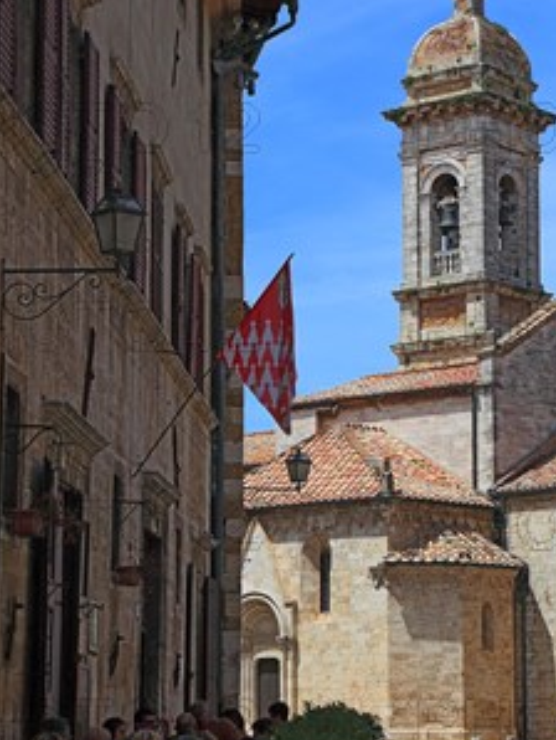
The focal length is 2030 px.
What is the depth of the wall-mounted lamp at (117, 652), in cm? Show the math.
Edges: (121, 634), (109, 674)
Real size ≈ 35.8 cm
Apparent size = √((121 - 109)² + (674 - 634)²) = 42 px
Distance from the camera = focal length · real size / apparent size = 2030 · 35.8 / 42 = 1730.3 cm
